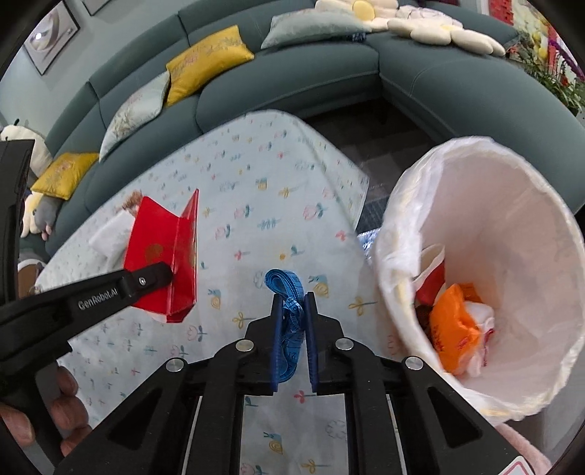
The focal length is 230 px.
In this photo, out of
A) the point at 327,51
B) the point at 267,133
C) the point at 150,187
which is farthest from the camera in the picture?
the point at 327,51

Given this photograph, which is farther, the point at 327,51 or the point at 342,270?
the point at 327,51

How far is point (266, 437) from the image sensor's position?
0.400 ft

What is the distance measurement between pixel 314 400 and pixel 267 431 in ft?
0.153

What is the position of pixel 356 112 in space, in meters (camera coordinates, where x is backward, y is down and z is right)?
(-0.985, -0.633, 0.321)

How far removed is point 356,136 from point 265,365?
3.336 feet

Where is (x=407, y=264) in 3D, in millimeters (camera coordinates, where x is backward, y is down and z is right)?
(-132, 17, 74)

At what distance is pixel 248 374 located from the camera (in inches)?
2.62

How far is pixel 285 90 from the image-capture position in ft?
2.127

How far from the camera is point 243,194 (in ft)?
0.831

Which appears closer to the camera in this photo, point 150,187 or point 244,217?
point 244,217

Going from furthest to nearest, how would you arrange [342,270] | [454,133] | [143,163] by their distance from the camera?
1. [143,163]
2. [454,133]
3. [342,270]

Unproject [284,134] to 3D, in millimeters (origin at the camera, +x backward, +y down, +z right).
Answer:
(-295, -145, -11)

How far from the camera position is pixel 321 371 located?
0.069 m

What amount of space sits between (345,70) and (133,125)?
88.0cm

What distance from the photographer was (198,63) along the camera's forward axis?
0.688 metres

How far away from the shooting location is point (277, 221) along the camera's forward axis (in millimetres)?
219

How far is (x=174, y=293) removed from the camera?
143 mm

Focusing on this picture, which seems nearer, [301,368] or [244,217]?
[301,368]

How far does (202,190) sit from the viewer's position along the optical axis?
0.285 m

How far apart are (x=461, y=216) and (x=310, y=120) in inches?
38.21

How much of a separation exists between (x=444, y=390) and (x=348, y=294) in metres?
0.116

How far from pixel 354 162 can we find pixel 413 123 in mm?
401
